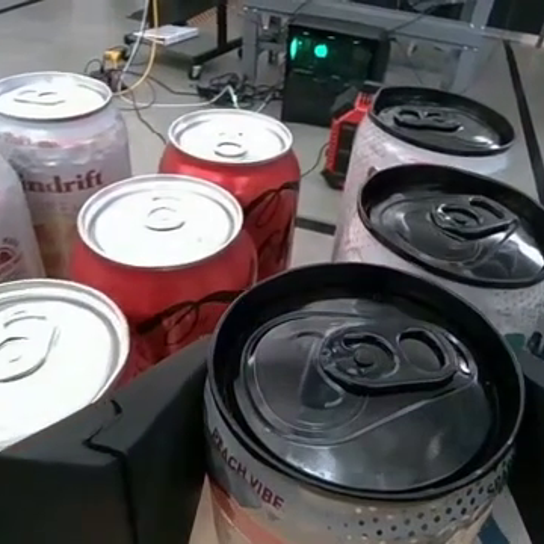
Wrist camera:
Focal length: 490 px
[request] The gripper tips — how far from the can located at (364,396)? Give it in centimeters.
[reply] 2.4
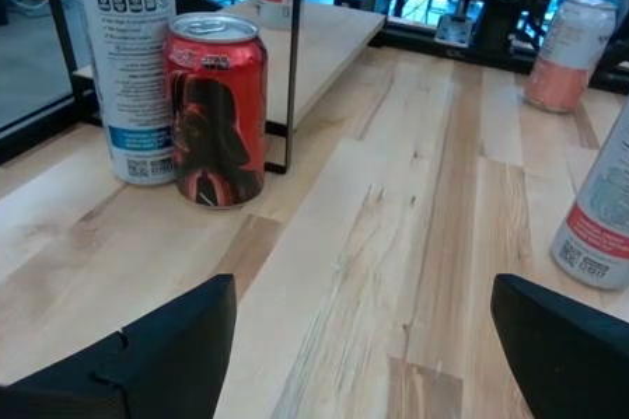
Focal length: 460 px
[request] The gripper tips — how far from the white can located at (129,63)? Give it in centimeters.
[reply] 24.5
